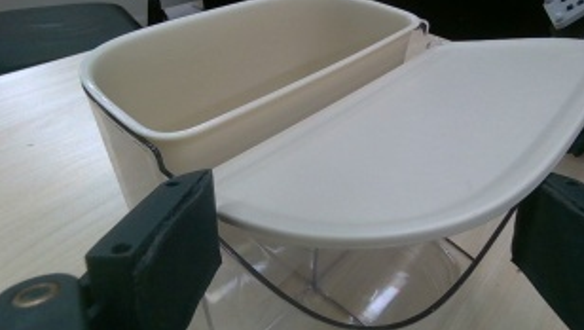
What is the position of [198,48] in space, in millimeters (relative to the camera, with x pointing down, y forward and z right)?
(-55, 200, -44)

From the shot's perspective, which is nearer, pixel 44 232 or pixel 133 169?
pixel 133 169

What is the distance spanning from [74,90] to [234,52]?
0.873 feet

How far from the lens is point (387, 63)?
195 millimetres

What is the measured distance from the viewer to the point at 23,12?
4.094ft

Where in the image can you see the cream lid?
(418, 141)

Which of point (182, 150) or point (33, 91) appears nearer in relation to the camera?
point (182, 150)

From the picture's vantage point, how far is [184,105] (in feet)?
0.671

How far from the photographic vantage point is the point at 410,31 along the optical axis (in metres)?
0.200

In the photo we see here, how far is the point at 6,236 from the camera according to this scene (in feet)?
0.888

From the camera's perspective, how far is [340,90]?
173 mm

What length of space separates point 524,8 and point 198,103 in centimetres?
77.2

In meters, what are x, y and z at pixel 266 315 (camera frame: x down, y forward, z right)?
(0.084, 0.229, -0.014)

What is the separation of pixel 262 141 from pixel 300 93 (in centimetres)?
2.3

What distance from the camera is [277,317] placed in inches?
9.00

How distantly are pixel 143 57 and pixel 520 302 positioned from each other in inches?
9.66

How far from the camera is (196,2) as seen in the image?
2180 millimetres

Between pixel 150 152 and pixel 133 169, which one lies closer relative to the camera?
pixel 150 152
